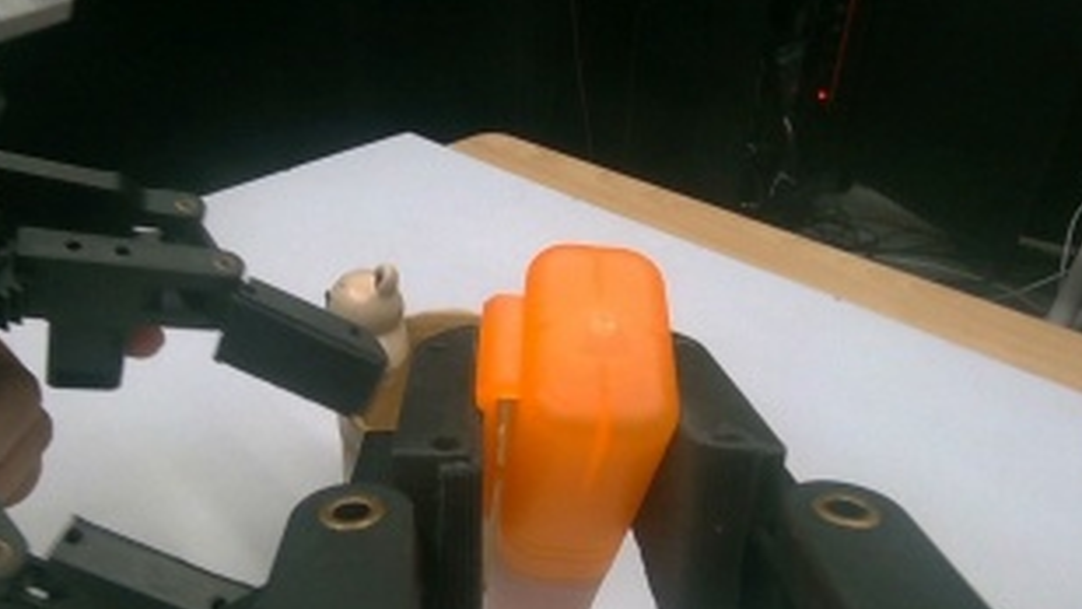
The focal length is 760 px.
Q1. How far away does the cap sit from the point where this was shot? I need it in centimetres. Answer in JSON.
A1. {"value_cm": 7.9}

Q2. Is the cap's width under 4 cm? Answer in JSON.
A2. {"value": true}

